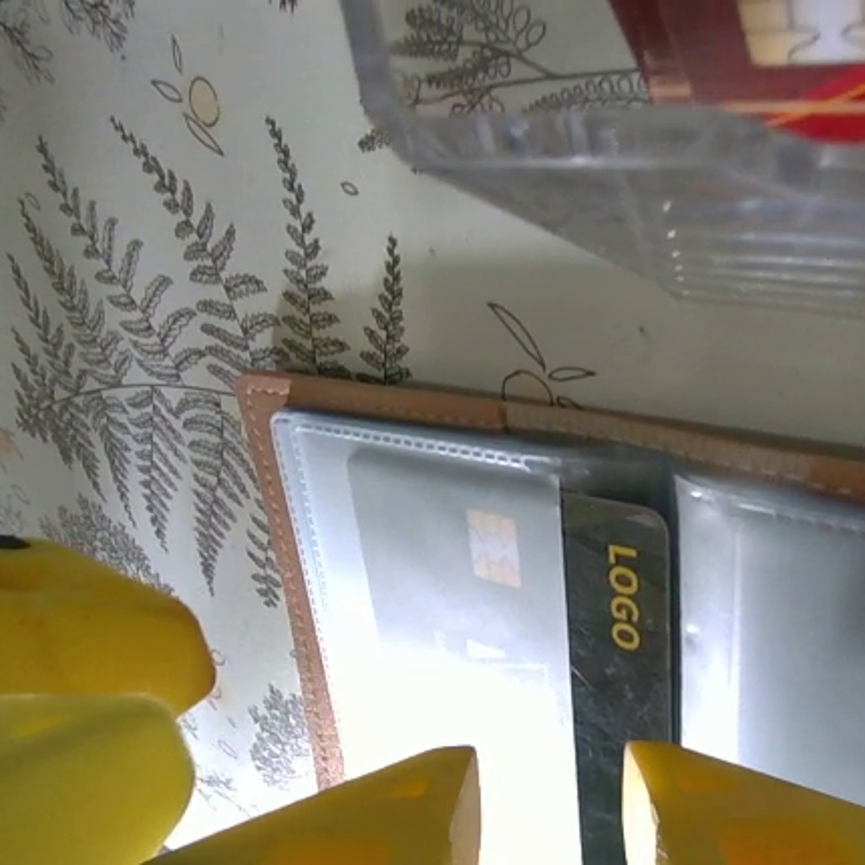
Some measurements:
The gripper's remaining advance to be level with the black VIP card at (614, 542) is 2.0 cm.
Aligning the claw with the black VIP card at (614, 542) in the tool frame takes 0.8 cm to the right and 2.1 cm up.
